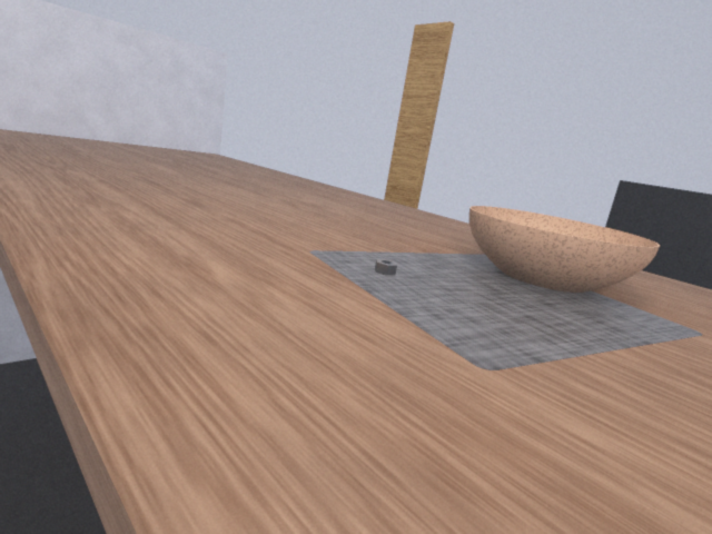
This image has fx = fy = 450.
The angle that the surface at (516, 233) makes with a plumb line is 10°.
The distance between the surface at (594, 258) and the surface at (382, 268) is 19.7 centimetres.
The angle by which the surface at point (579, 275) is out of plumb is 42°.
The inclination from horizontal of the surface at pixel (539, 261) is 53°.
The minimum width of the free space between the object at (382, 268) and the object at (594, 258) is 10.8 centimetres.
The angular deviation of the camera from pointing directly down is 75°.
